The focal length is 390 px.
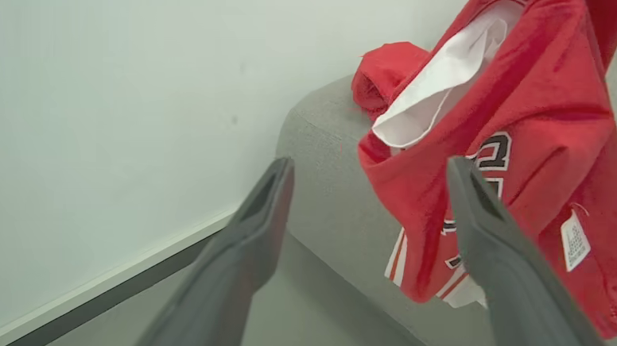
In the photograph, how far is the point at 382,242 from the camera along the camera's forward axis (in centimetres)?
47.2

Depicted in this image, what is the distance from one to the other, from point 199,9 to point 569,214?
1.802 ft

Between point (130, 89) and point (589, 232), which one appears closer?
point (589, 232)

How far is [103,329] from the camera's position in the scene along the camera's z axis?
64.9cm

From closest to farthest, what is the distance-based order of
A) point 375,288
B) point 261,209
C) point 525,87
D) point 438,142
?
point 261,209
point 525,87
point 438,142
point 375,288

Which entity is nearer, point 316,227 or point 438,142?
point 438,142

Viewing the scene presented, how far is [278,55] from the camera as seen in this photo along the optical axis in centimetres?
69.0

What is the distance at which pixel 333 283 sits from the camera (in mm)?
695

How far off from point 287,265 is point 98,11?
0.490m

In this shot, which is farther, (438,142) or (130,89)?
(130,89)

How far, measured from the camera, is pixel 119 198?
622 millimetres

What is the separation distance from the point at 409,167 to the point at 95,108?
472mm

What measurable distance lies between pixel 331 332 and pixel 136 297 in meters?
0.334

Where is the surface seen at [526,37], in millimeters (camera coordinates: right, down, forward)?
(114, -72, 183)

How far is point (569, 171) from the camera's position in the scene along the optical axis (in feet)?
0.571

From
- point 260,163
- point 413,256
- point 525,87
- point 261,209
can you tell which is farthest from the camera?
point 260,163

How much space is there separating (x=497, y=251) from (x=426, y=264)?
0.656ft

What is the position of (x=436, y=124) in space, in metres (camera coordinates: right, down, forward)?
(0.075, -0.029, 0.216)

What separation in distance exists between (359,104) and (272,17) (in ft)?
0.864

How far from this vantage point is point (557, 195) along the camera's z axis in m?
0.182

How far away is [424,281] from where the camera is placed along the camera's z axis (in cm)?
27.3

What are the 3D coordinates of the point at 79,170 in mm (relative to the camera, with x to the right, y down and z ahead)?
(-309, -5, 568)

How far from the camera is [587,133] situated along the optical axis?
0.173 meters
